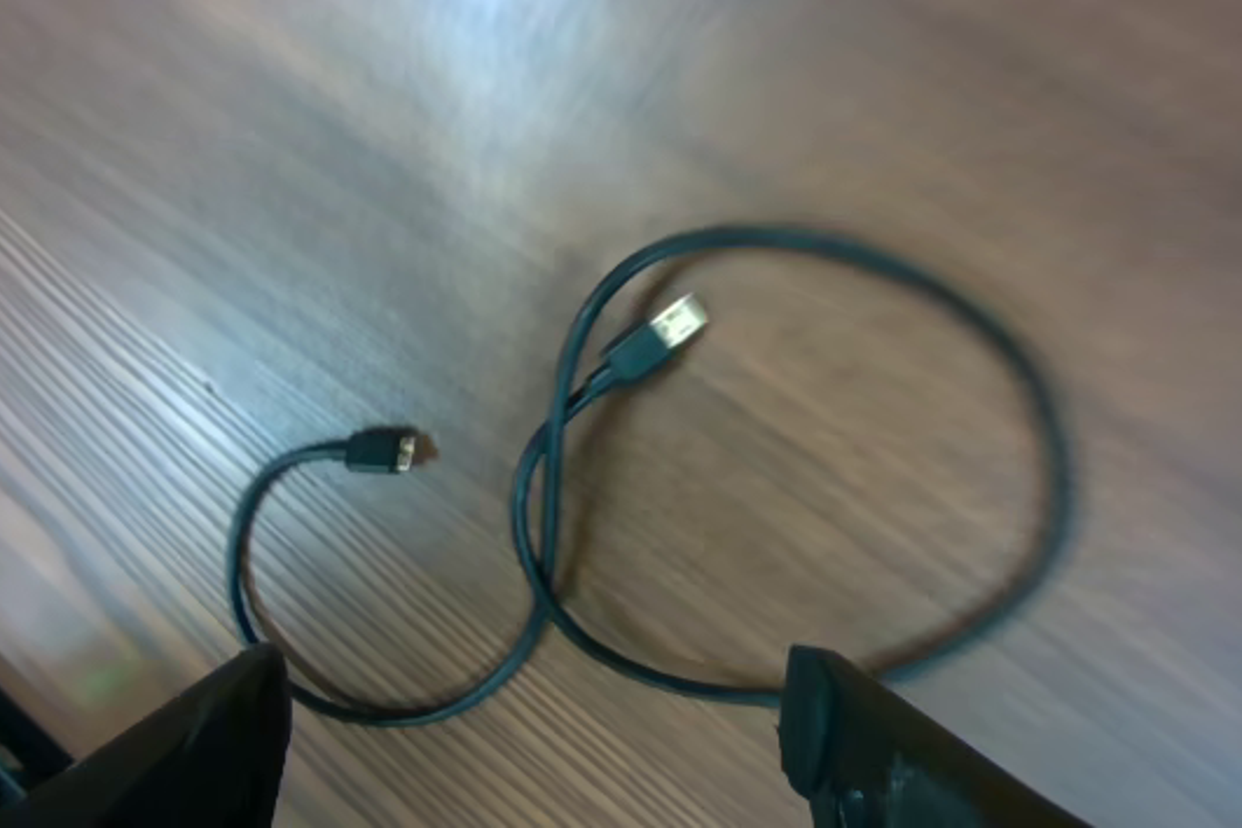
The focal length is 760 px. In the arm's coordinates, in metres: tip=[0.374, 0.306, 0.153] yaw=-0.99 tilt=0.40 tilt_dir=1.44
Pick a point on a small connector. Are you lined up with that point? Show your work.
Small connector: at (380, 445)
Where the gripper would land: (701, 437)
Offset right in the image ≈ -0.116 m
Offset up in the image ≈ -0.011 m
Image right, in the arm's axes = (cos(yaw), sin(yaw)) = (cos(-0.99), sin(-0.99)) = (0.549, -0.836)
Image up, in the arm's axes = (-sin(yaw), cos(yaw)) = (0.836, 0.549)
Move = offset right · image right + offset up · image up = -0.116 · (0.549, -0.836) + (-0.011) · (0.836, 0.549) = (-0.073, 0.091) m
Target = tip + move = (0.374, 0.306) + (-0.073, 0.091) = (0.301, 0.397) m
Distance to move = √((-0.073)² + 0.091²) = 0.117 m
Lined up (within 0.02 m)? 0.117 ≥ 0.02, so no
